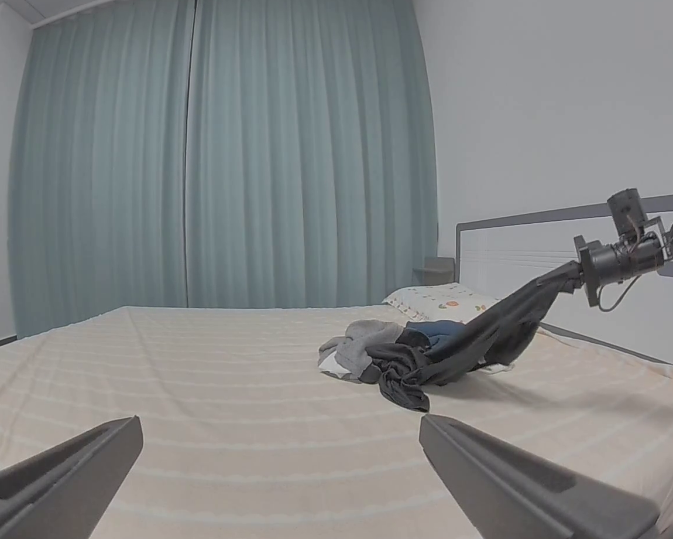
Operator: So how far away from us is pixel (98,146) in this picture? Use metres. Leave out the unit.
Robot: 1.65
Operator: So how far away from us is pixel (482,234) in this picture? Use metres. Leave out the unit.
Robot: 1.52
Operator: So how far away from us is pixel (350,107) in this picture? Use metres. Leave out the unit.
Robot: 1.92
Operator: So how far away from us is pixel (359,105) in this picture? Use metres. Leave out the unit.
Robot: 1.93
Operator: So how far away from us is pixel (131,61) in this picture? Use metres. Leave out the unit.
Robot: 1.64
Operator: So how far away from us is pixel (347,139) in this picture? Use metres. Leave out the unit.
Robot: 1.93
